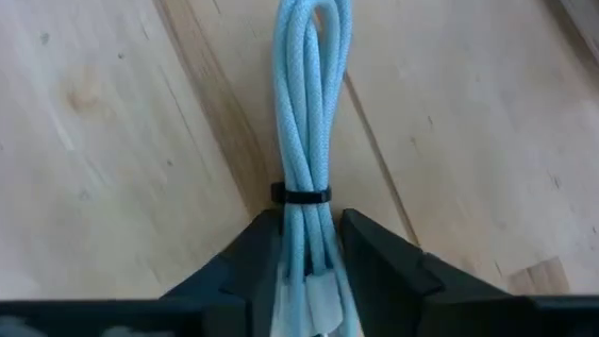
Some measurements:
From the lens, the spot at (579, 315) is about 0.037 m away.
The depth of the spot at (92, 78) is 0.099 m.
Looking through the camera, the spot at (275, 72) is about 0.090 m away.
The distance from the spot at (94, 147) to the spot at (321, 39) is 0.074 m.
The distance from the spot at (422, 268) to the spot at (92, 78) is 0.102 m.
Ranking the spot at (94, 147) and the spot at (422, 268) by depth, the farther comes out as the spot at (94, 147).
The z-distance from the camera to the spot at (93, 241) is 0.104 m.
From the viewpoint of this photo, the spot at (321, 39) is 0.093 m away.
